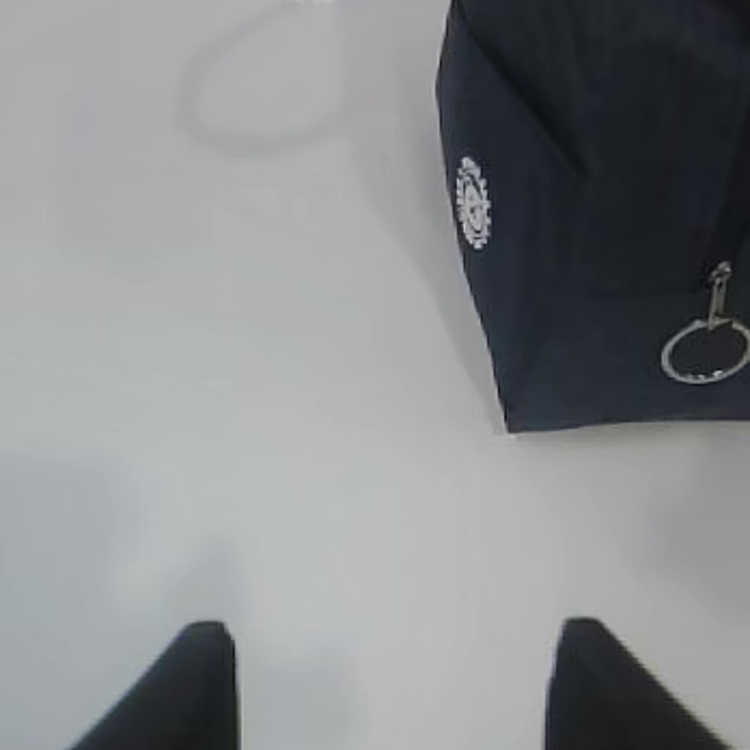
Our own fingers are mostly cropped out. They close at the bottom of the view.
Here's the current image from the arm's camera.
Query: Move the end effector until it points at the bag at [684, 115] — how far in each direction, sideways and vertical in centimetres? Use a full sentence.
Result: The offset is 8.2 cm to the right and 4.7 cm up.
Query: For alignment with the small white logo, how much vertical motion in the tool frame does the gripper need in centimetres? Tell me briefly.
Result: 0.9 cm up.
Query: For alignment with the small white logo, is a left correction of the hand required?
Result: No.
